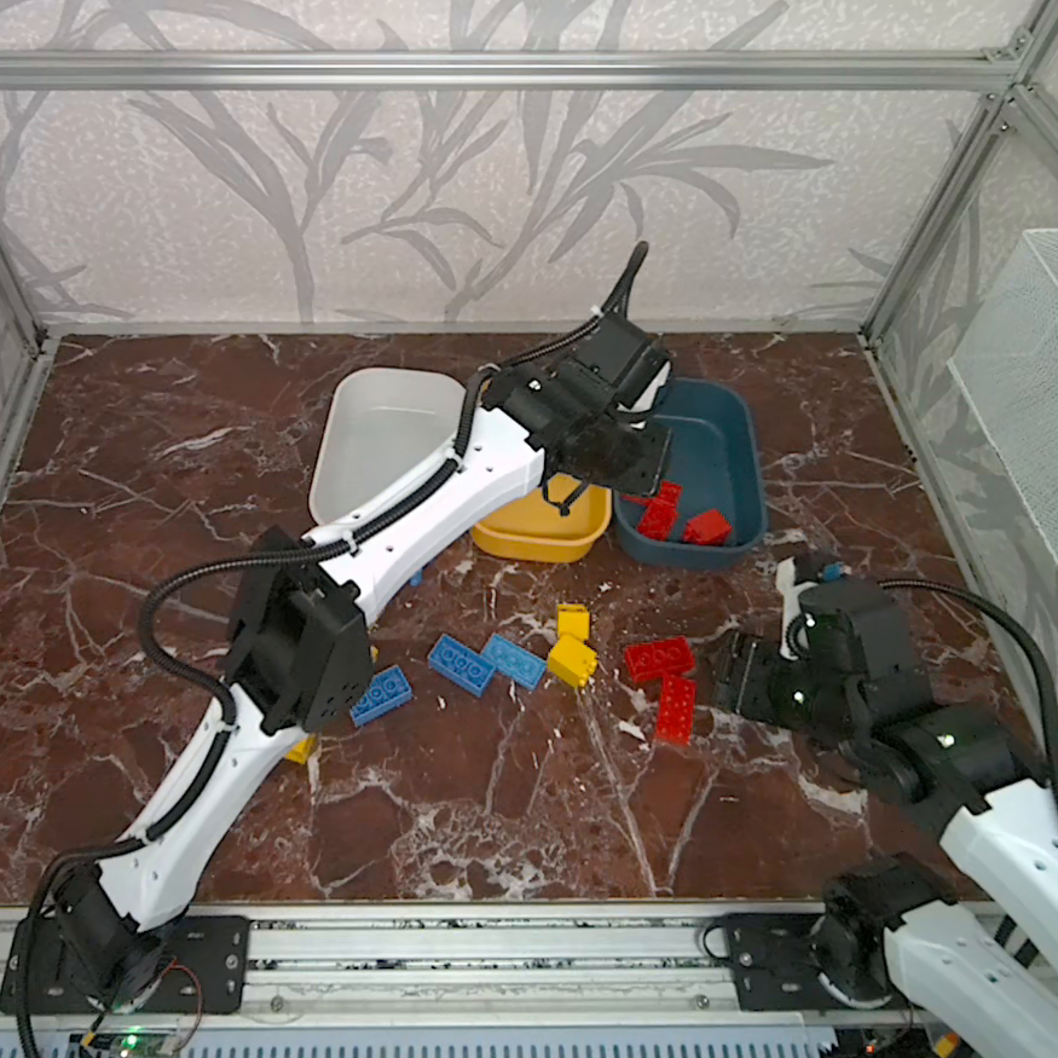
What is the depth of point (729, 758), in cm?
86.6
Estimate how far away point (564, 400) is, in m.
0.67
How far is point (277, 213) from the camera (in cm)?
113.0
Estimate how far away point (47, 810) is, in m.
0.84
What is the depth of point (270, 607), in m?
0.59
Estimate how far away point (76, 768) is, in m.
0.86
